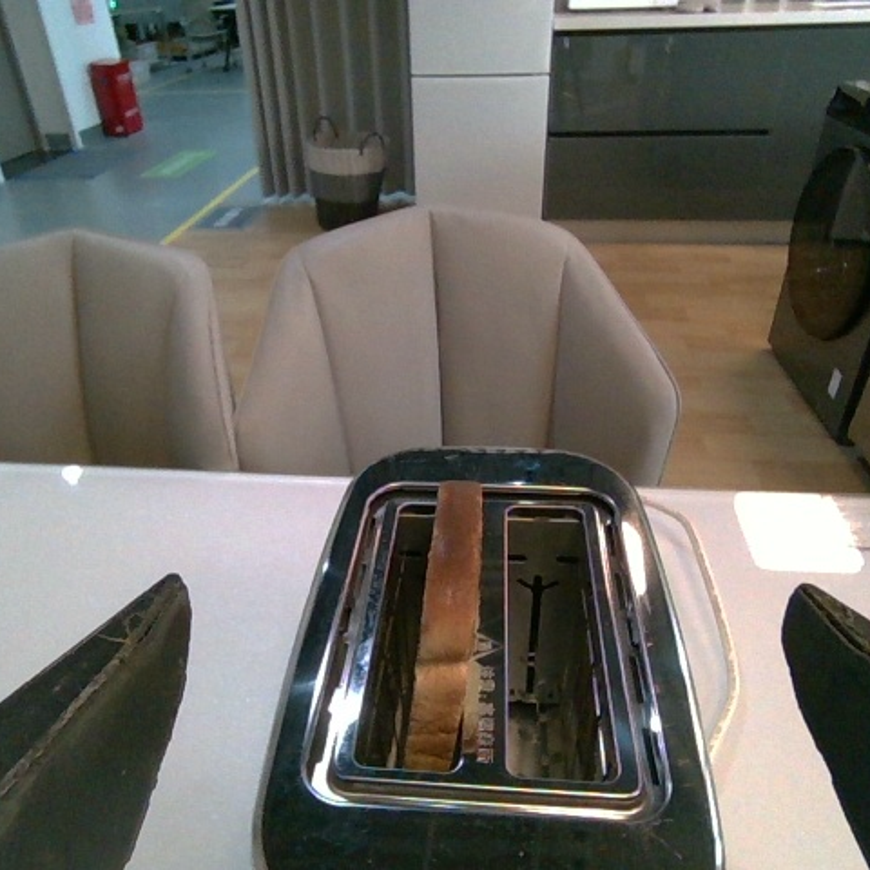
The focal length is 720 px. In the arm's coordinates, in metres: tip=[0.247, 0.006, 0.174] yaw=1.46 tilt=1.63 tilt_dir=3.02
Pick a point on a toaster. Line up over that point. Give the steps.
Toaster: at (481, 798)
Where the gripper would land: below the image
Error right in the image ~ 0.006 m
Error up in the image ~ 0.073 m
Image right, in the arm's axes = (cos(yaw), sin(yaw)) = (cos(1.46), sin(1.46)) = (0.111, 0.994)
Image up, in the arm's axes = (-sin(yaw), cos(yaw)) = (-0.994, 0.111)
Move = error right * image right + error up * image up = 0.006 * (0.111, 0.994) + 0.073 * (-0.994, 0.111) = (-0.072, 0.014) m
New position = tip + move = (0.247, 0.006) + (-0.072, 0.014) = (0.175, 0.020) m
Length of the move = sqrt((-0.072)**2 + 0.014**2) = 0.073 m
Already lined up (within 0.02 m)? 0.073 >= 0.02, so no
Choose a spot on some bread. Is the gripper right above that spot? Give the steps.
Bread: at (448, 618)
Where the gripper would land: below the image
Error right in the image ~ -0.002 m
Error up in the image ~ 0.119 m
Image right, in the arm's axes = (cos(yaw), sin(yaw)) = (cos(1.46), sin(1.46)) = (0.111, 0.994)
Image up, in the arm's axes = (-sin(yaw), cos(yaw)) = (-0.994, 0.111)
Move = error right * image right + error up * image up = -0.002 * (0.111, 0.994) + 0.119 * (-0.994, 0.111) = (-0.119, 0.011) m
New position = tip + move = (0.247, 0.006) + (-0.119, 0.011) = (0.128, 0.017) m
Length of the move = sqrt((-0.119)**2 + 0.011**2) = 0.120 m
Lined up (within 0.02 m)? 0.120 >= 0.02, so no
